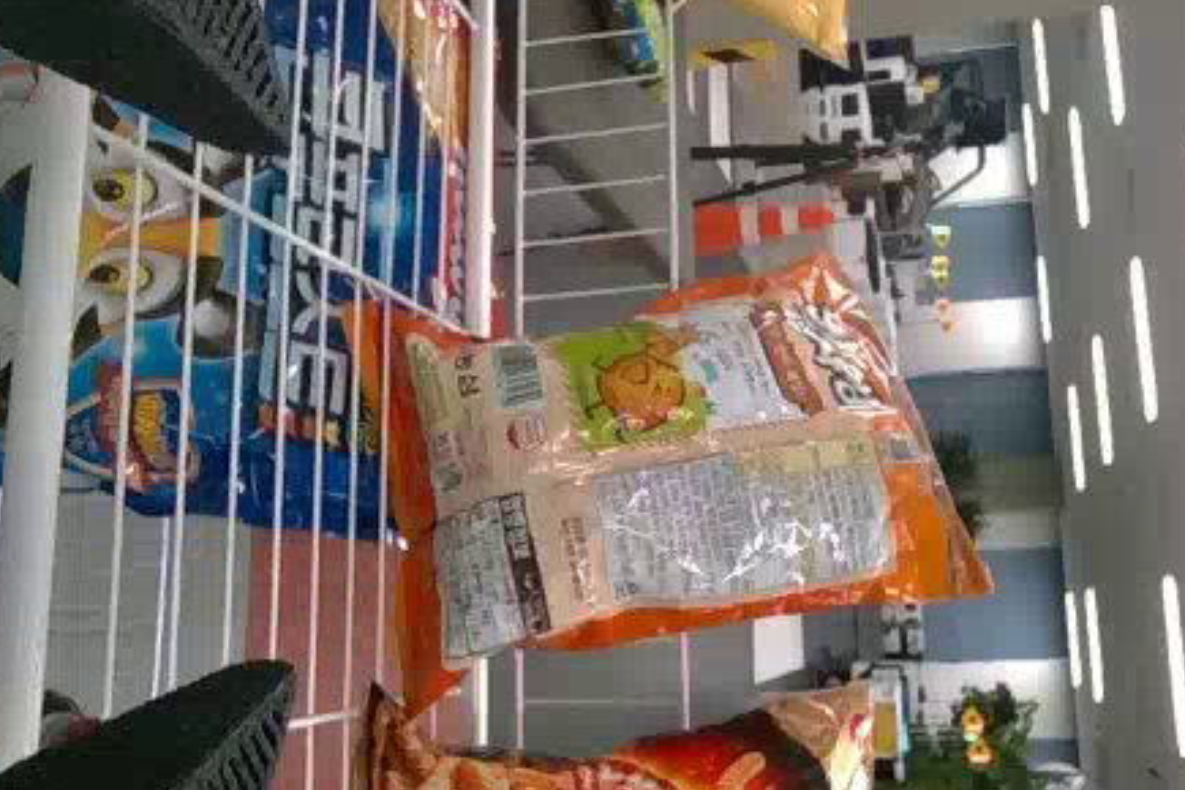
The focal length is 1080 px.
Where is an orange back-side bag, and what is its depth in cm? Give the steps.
Position in the image: (709, 461)
Edges: (393, 505), (908, 399)
Size in the image = sqrt((908 - 393)^2 + (505 - 399)^2) = 526 px
Real size: about 21.4 cm
Depth = focal length * real size / size in the image = 1080 * 21.4 / 526 = 43.9 cm
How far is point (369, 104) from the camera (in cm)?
48.9
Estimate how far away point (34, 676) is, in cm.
24.5
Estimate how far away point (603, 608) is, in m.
0.395
